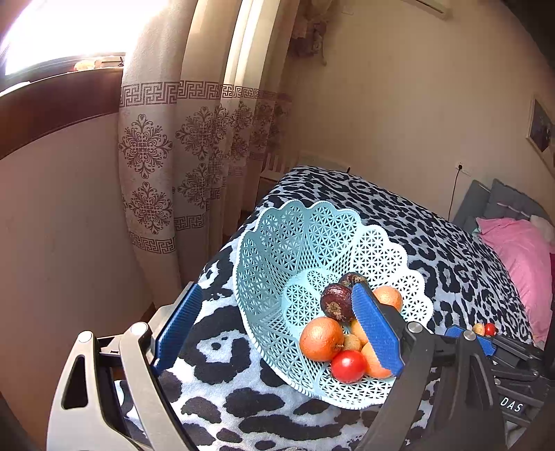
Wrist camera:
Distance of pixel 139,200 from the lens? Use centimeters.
45.6 centimeters
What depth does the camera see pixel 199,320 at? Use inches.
6.5 inches
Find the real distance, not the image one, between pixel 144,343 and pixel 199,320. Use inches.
4.4 inches
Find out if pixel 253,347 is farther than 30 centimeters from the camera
No
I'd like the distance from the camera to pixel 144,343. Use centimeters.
6.2 centimeters
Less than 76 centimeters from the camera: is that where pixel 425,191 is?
No
